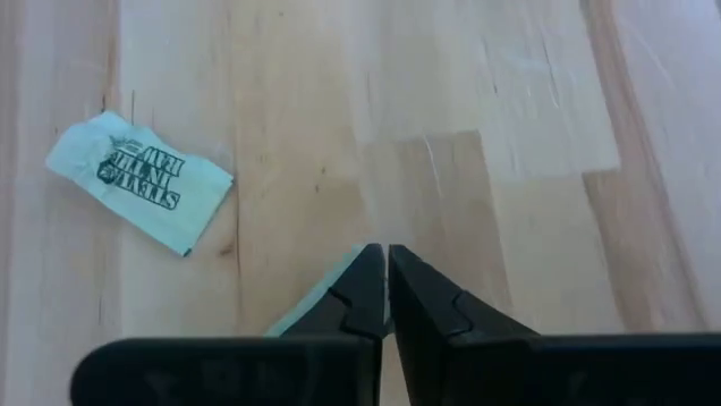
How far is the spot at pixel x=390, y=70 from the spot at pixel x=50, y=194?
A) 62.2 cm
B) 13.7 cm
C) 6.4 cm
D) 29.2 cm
B)
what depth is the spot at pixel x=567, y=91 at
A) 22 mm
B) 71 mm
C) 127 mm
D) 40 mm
C)
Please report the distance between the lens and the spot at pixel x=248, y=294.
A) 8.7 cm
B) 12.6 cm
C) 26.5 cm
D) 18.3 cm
B)
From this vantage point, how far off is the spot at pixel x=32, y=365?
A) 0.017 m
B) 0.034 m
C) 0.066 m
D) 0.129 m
D)
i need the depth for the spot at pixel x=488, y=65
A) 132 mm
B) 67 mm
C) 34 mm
A)
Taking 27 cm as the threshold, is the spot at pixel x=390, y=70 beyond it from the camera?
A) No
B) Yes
A)
